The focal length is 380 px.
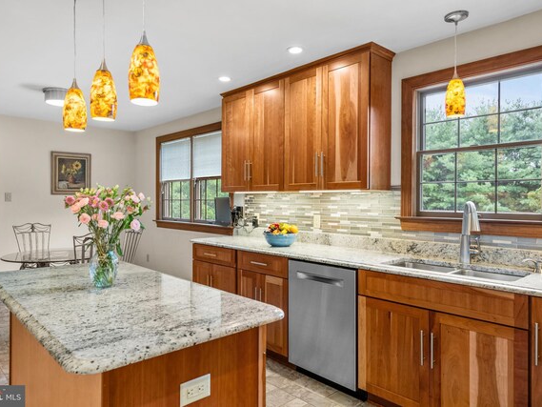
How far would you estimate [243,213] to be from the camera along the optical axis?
14.6ft

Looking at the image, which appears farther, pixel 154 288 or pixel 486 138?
pixel 486 138

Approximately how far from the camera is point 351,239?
3.30 meters

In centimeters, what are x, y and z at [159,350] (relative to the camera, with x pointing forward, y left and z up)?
(108, 32, -42)

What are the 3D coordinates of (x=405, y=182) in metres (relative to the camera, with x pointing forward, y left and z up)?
(2.95, -1.04, 0.16)

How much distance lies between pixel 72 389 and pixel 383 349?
1.82m

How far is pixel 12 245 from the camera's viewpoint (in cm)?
545

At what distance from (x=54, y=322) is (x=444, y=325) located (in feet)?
6.35

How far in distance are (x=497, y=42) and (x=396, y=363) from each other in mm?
2184

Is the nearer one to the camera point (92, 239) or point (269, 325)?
point (92, 239)

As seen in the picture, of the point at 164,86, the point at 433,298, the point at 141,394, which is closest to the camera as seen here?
the point at 141,394

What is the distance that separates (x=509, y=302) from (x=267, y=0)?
2.12 metres

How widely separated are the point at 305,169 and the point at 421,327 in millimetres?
1575

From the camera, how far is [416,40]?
2.79 metres

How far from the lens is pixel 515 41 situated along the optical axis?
8.06ft

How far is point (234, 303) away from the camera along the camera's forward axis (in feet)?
5.06

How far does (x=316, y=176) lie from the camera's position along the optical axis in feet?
10.4

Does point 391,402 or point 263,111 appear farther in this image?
point 263,111

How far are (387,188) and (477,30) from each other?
123 cm

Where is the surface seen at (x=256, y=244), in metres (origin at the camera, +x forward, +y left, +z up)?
(3.55, 0.14, -0.39)

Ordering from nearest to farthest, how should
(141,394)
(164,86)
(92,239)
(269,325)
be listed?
(141,394) < (92,239) < (269,325) < (164,86)

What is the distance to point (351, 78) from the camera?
2.93 m

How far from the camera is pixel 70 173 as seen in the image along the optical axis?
599 centimetres
